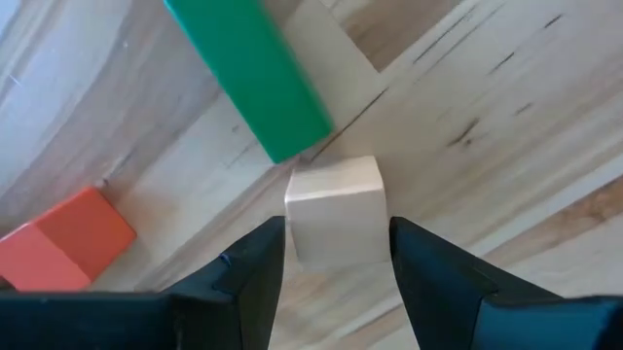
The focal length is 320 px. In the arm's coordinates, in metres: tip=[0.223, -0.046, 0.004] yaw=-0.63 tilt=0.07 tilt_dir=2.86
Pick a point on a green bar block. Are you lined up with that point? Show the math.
Green bar block: pixel (230, 28)
Spot straight below the gripper: (342, 233)
Gap right in the picture: about -0.035 m
Gap up in the picture: about 0.066 m
Picture right, in the arm's axes = (cos(yaw), sin(yaw)) = (cos(-0.63), sin(-0.63)) = (0.808, -0.589)
Picture up, in the arm's axes = (-sin(yaw), cos(yaw)) = (0.589, 0.808)
Move = gap right * picture right + gap up * picture up = -0.035 * (0.808, -0.589) + 0.066 * (0.589, 0.808) = (0.011, 0.074) m
Target = tip + move = (0.223, -0.046) + (0.011, 0.074) = (0.234, 0.028) m
Length of the move = sqrt(0.011^2 + 0.074^2) = 0.075 m
Lined up (within 0.02 m)? 0.075 >= 0.02, so no
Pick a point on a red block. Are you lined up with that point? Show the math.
Red block: pixel (61, 249)
Spot straight below the gripper: (342, 233)
Gap right in the picture: about -0.098 m
Gap up in the picture: about -0.005 m
Picture right, in the arm's axes = (cos(yaw), sin(yaw)) = (cos(-0.63), sin(-0.63)) = (0.808, -0.589)
Picture up, in the arm's axes = (-sin(yaw), cos(yaw)) = (0.589, 0.808)
Move = gap right * picture right + gap up * picture up = -0.098 * (0.808, -0.589) + (-0.005) * (0.589, 0.808) = (-0.082, 0.054) m
Target = tip + move = (0.223, -0.046) + (-0.082, 0.054) = (0.141, 0.008) m
Length of the move = sqrt((-0.082)^2 + 0.054^2) = 0.098 m
Lined up (within 0.02 m)? 0.098 >= 0.02, so no
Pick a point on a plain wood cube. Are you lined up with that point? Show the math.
Plain wood cube: pixel (336, 205)
Spot straight below the gripper: (342, 233)
Gap right in the picture: about -0.002 m
Gap up in the picture: about 0.015 m
Picture right, in the arm's axes = (cos(yaw), sin(yaw)) = (cos(-0.63), sin(-0.63)) = (0.808, -0.589)
Picture up, in the arm's axes = (-sin(yaw), cos(yaw)) = (0.589, 0.808)
Move = gap right * picture right + gap up * picture up = -0.002 * (0.808, -0.589) + 0.015 * (0.589, 0.808) = (0.007, 0.013) m
Target = tip + move = (0.223, -0.046) + (0.007, 0.013) = (0.230, -0.033) m
Length of the move = sqrt(0.007^2 + 0.013^2) = 0.015 m
Lined up (within 0.02 m)? 0.015 < 0.02, so yes
